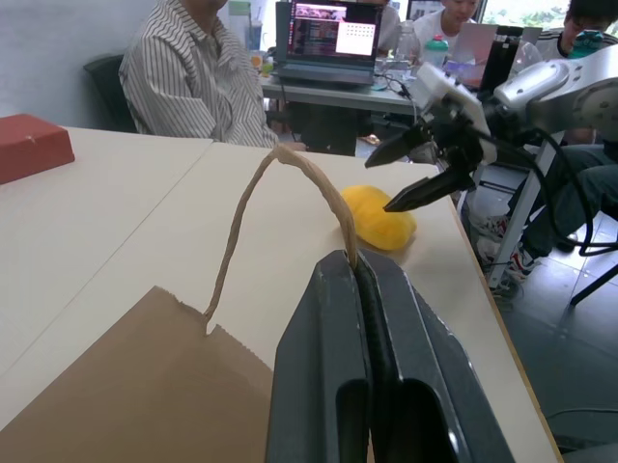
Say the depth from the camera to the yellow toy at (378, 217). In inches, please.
16.7
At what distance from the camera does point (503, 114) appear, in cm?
35.6
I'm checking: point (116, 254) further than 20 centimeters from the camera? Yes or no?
yes
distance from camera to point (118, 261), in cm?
43.2
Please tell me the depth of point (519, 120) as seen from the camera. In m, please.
0.357
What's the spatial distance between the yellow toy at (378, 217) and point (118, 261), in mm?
299
